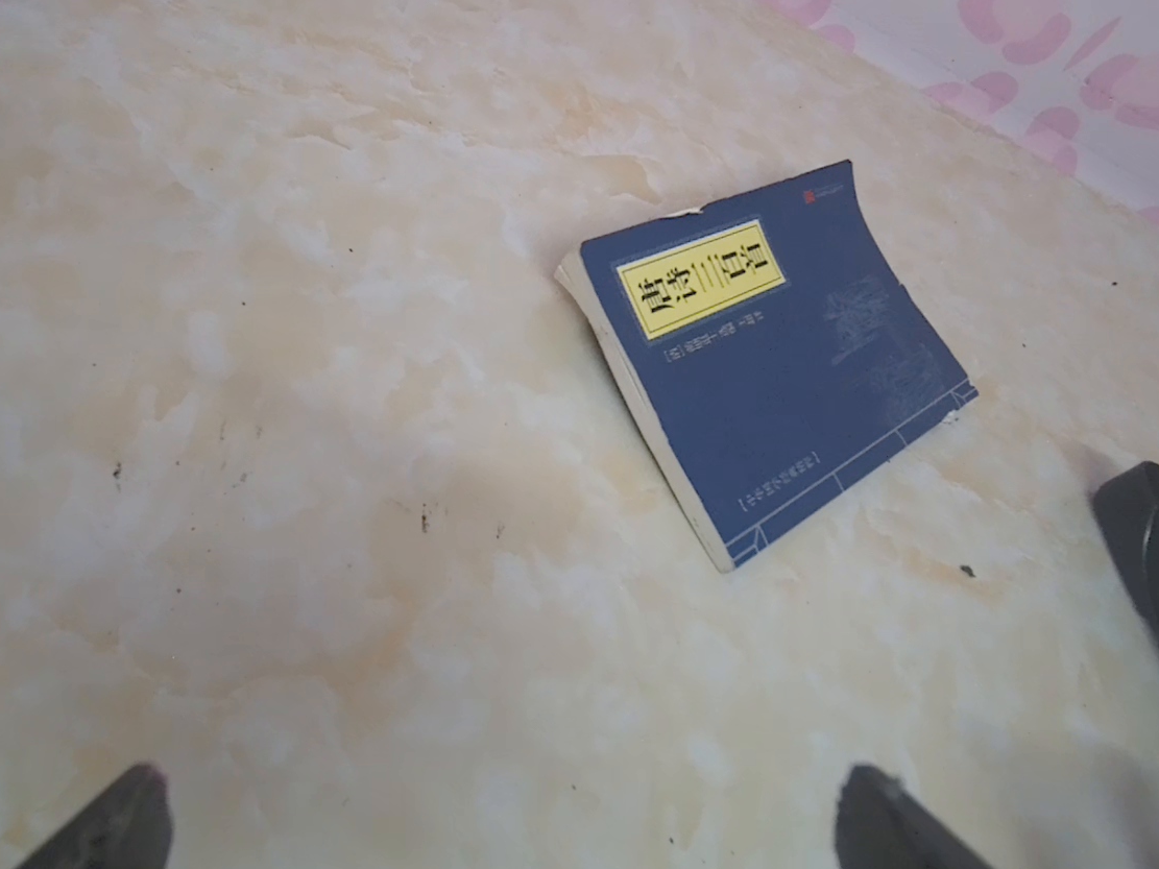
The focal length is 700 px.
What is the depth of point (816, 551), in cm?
28.0
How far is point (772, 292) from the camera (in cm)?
31.6
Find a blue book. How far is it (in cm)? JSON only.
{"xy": [783, 365], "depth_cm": 30.1}
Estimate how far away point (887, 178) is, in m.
0.424
